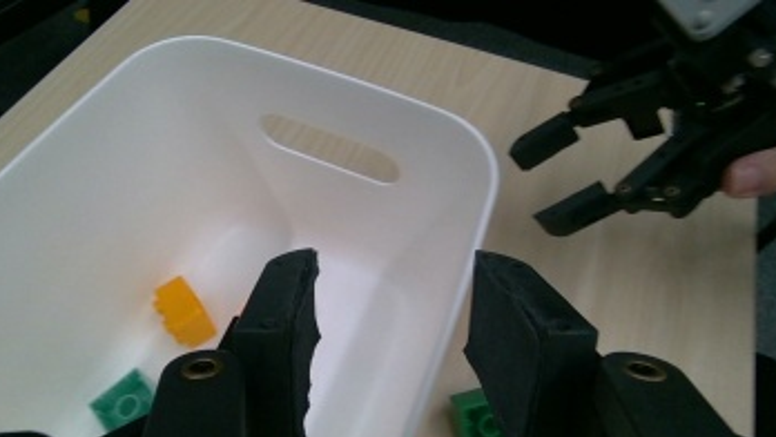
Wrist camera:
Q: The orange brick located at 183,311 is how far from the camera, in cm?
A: 28.3 centimeters
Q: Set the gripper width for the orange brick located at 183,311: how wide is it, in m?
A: 0.024 meters
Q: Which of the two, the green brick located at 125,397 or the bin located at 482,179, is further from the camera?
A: The green brick
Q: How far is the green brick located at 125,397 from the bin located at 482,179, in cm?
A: 22.1 centimeters
